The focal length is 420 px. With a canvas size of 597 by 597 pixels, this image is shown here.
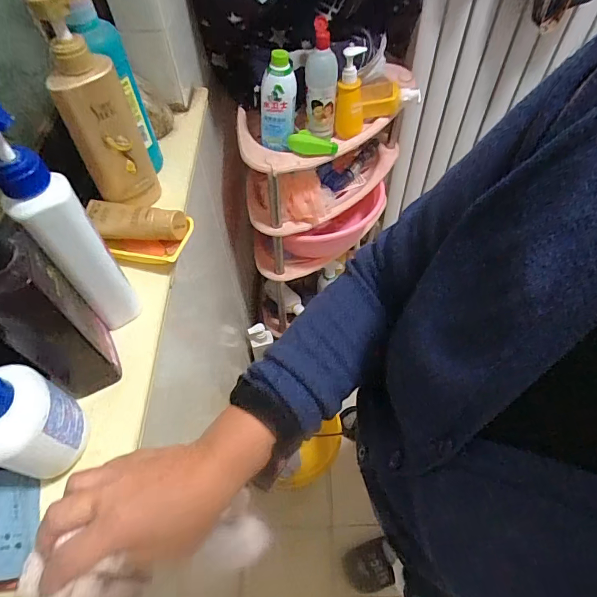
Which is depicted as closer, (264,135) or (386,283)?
(386,283)

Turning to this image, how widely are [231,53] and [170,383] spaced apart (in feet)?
2.802

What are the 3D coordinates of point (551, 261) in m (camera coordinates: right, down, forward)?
(0.127, -0.019, 0.208)

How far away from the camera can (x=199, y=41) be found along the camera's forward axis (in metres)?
0.779

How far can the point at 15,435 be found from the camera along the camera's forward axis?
313mm

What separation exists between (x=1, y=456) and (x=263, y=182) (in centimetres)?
82.1

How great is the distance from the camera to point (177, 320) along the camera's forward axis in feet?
3.780

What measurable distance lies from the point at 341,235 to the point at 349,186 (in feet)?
0.432

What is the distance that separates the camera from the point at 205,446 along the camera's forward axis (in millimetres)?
329

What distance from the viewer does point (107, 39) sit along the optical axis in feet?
1.447

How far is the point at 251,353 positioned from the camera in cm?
132.6

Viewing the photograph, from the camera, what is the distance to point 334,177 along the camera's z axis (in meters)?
1.032

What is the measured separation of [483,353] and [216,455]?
8.23 inches

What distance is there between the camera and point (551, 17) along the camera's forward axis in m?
0.776

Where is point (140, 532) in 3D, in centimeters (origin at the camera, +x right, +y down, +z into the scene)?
(-11.2, 16.6, 29.5)

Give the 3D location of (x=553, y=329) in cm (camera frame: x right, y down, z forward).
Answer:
(12.7, 1.6, 20.8)

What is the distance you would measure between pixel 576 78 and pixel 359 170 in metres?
0.878

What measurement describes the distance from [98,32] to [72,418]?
388mm

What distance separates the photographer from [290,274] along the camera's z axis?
112.1cm

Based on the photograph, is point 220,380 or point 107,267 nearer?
point 107,267

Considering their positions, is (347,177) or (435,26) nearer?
(435,26)

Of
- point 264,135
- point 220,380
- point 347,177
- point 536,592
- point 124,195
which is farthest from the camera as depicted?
point 220,380

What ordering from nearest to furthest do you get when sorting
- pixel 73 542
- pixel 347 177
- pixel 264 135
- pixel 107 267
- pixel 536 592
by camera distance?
pixel 536 592, pixel 73 542, pixel 107 267, pixel 264 135, pixel 347 177
